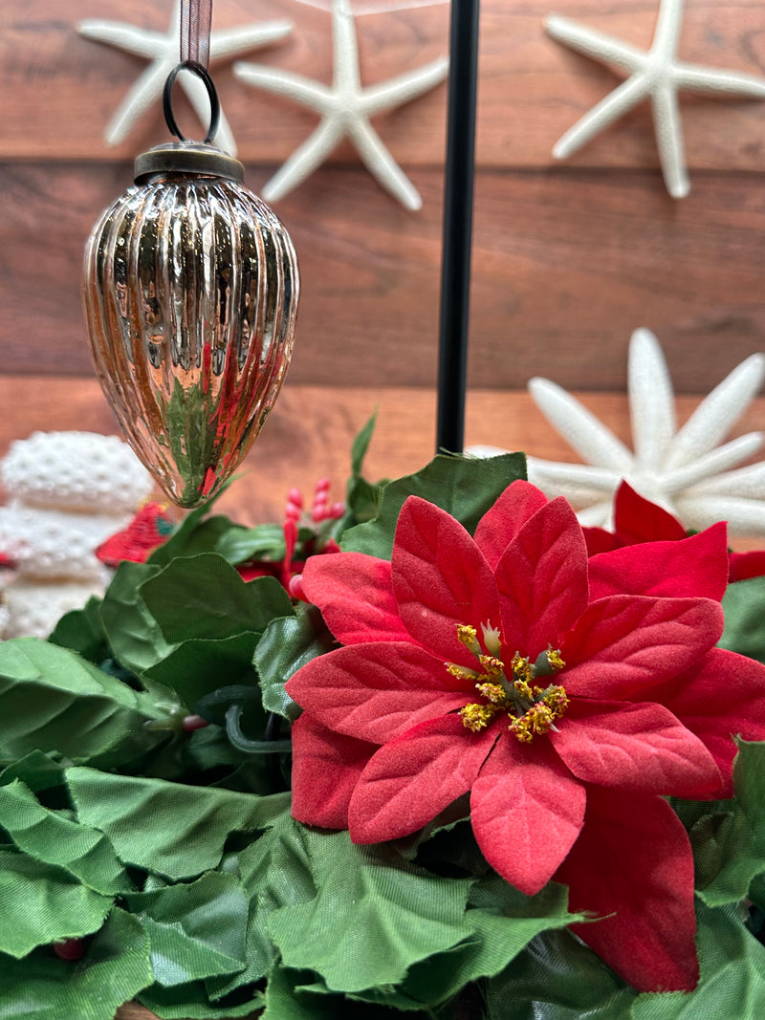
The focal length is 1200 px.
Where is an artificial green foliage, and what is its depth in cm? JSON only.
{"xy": [439, 489], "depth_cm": 33.0}
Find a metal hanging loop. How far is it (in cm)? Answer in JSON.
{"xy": [210, 95], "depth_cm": 31.3}
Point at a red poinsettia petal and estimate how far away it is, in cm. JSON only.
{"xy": [635, 888], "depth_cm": 27.0}
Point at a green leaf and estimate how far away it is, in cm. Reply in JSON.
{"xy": [164, 819], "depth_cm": 30.6}
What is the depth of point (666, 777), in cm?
26.1
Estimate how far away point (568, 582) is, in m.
0.285
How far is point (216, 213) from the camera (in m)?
0.306
